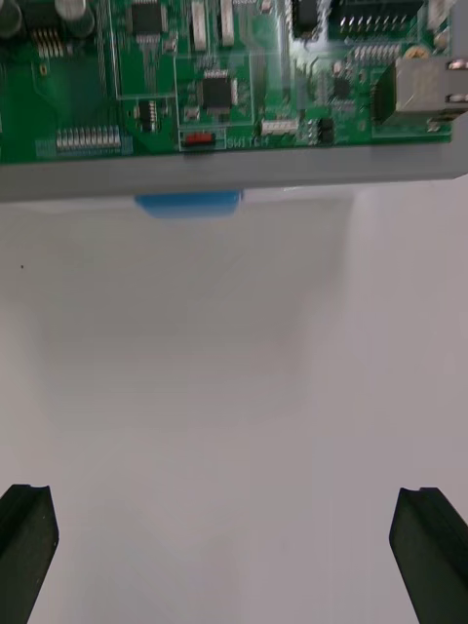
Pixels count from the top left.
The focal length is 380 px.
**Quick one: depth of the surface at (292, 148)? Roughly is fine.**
13 centimeters.

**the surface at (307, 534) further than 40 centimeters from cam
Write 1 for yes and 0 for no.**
0

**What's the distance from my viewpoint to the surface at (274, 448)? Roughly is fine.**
29 centimeters.

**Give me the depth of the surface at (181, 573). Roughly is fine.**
30 centimeters.

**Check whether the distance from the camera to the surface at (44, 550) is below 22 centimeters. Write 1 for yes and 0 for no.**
1

